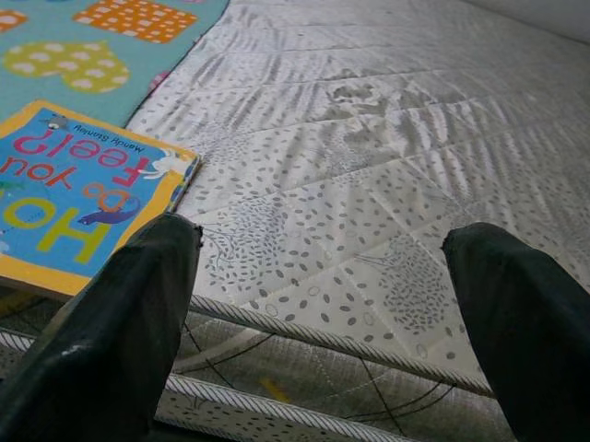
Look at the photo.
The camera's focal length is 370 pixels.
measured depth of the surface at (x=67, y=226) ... 27.6 centimeters
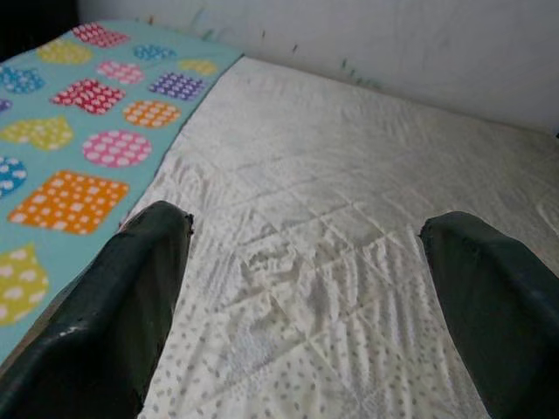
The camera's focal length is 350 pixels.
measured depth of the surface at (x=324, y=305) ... 53.0 centimeters
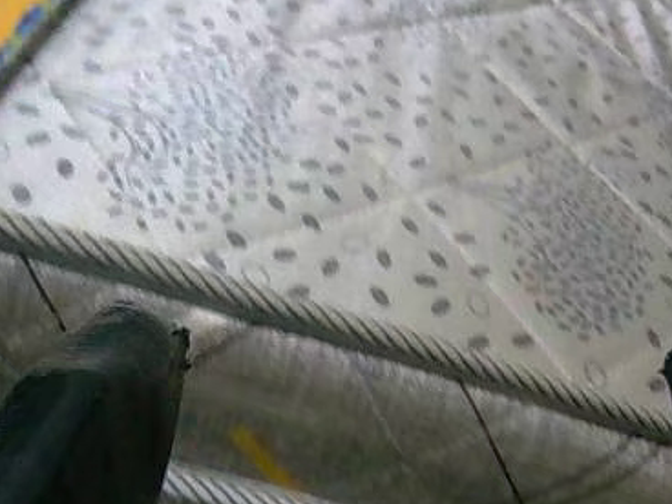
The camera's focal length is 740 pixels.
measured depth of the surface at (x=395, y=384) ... 23.7 centimeters
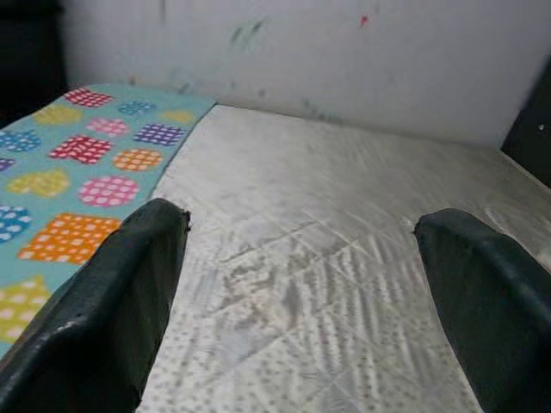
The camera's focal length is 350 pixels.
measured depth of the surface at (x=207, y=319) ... 55.1 centimeters
